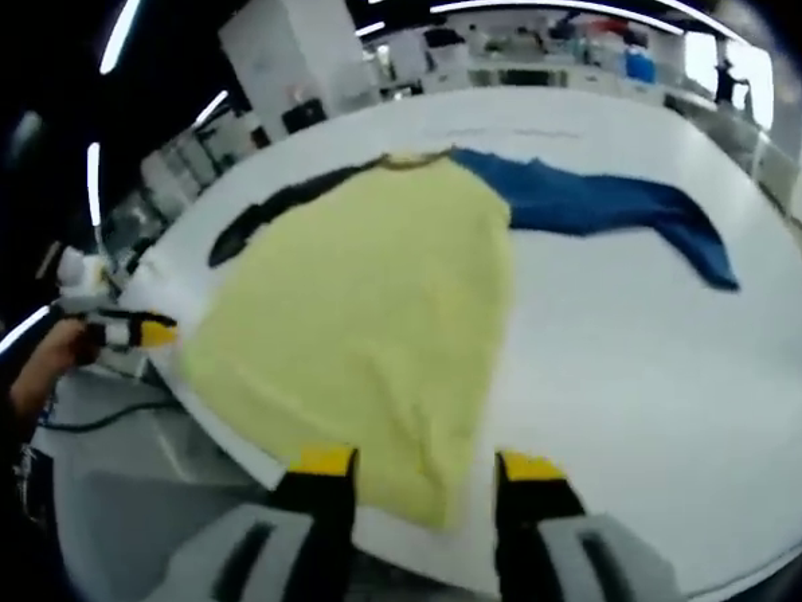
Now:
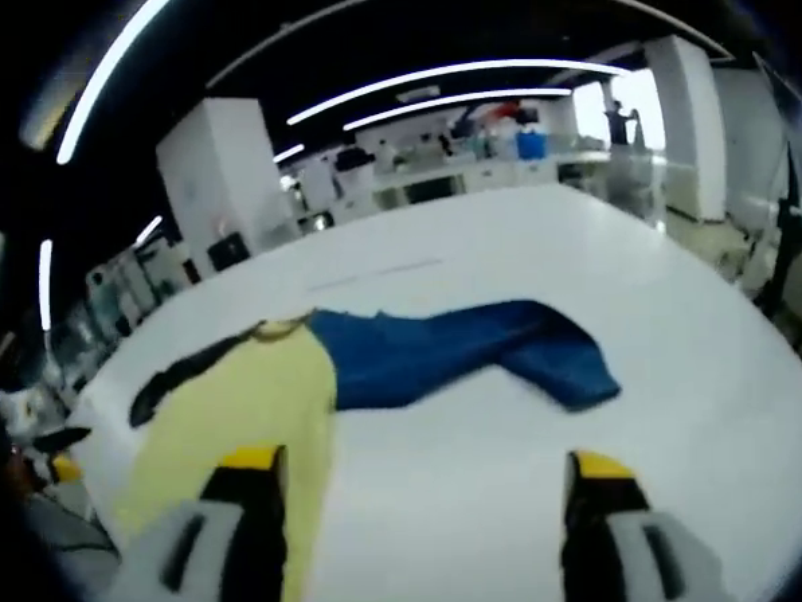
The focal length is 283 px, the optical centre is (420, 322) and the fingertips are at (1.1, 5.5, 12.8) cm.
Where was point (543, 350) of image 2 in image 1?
[688, 230]
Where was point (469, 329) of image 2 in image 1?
[627, 195]
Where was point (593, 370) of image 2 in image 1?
[721, 260]
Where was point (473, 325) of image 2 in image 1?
[629, 193]
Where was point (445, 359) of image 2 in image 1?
[611, 211]
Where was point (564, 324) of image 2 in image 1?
[702, 218]
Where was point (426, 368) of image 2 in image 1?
[595, 214]
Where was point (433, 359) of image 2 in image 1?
[600, 208]
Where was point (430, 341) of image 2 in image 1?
[593, 194]
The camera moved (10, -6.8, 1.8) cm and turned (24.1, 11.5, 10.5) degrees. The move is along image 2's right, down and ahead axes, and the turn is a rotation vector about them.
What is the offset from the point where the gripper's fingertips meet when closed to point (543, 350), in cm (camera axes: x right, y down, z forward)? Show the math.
Match in image 1: (688, 230)
Lens distortion: too large to triangulate
Depth ~ 23.1 cm
Right of the camera ~ 10.8 cm
Down from the camera ~ 2.4 cm
Offset = (right, down, depth) - fingertips = (10.8, 2.4, 23.1) - (1.1, 5.5, 12.8) = (9.7, -3.1, 10.3) cm
Would the fingertips close on that exact spot? no
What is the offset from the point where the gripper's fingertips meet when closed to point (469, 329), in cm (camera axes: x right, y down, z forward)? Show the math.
Match in image 1: (627, 195)
Lens distortion: too large to triangulate
Depth ~ 28.6 cm
Right of the camera = (x - centre x) * depth / focal length = (469 - 420) * 28.6 / 283 = 5.0 cm
Down from the camera = (y - centre y) * depth / focal length = (329 - 322) * 28.6 / 283 = 0.7 cm
Offset = (right, down, depth) - fingertips = (5.0, 0.7, 28.6) - (1.1, 5.5, 12.8) = (3.9, -4.8, 15.8) cm
Would the fingertips close on that exact spot? no
